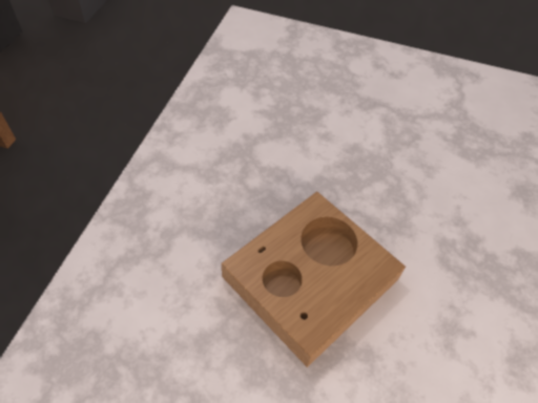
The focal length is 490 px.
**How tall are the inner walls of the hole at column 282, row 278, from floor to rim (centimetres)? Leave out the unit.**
1.6

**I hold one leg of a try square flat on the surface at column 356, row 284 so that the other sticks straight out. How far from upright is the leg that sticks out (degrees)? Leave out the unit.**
0

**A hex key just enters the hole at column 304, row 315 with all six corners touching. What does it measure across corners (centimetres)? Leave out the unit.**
0.6

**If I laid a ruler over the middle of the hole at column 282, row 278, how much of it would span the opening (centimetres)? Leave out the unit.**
3.3

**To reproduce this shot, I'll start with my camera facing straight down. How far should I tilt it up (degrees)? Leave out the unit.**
36

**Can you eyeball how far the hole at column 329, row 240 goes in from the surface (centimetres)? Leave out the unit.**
1.8

